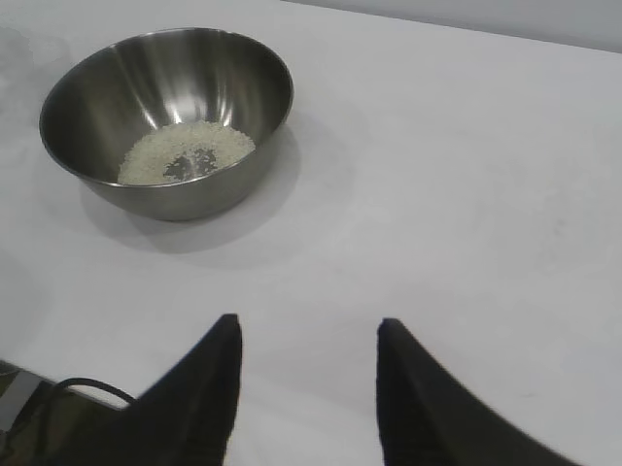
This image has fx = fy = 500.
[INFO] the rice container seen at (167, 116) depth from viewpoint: 383 millimeters
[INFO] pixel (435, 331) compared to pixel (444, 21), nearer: pixel (435, 331)
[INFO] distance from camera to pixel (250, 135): 373 millimeters
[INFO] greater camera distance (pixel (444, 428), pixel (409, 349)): pixel (409, 349)
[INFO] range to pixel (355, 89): 420 millimeters
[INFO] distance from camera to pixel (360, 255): 312 millimeters
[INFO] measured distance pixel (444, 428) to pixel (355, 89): 373 millimeters
